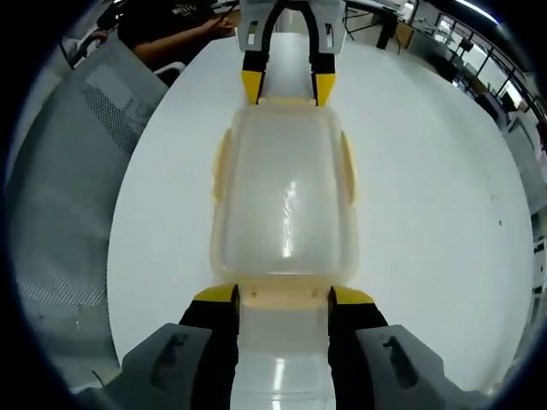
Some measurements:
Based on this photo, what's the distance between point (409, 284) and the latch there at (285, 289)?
About 110 millimeters

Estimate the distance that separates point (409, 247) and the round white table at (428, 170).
About 102 millimeters

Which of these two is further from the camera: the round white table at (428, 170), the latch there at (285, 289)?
The round white table

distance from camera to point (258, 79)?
About 145 millimeters

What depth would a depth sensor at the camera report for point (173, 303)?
About 115 millimeters

